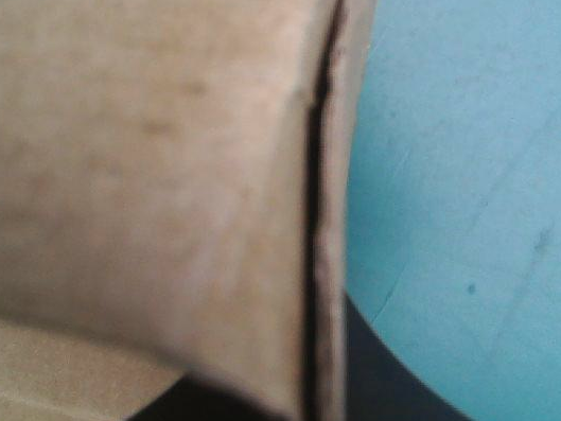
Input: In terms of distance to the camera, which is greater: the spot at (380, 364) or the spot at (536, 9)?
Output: The spot at (536, 9)
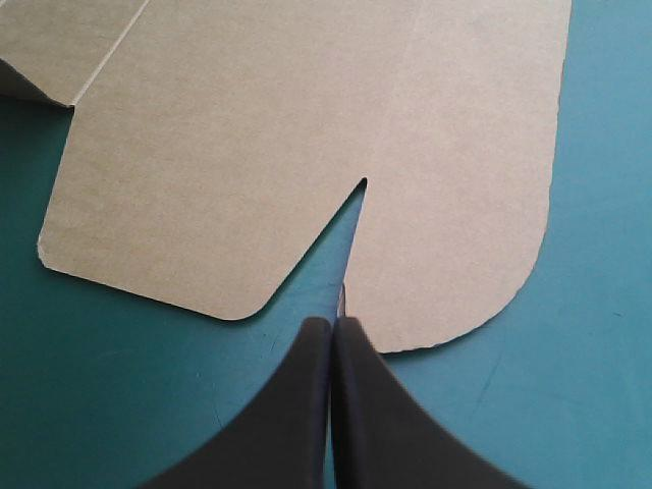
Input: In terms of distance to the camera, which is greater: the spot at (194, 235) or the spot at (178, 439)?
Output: The spot at (194, 235)
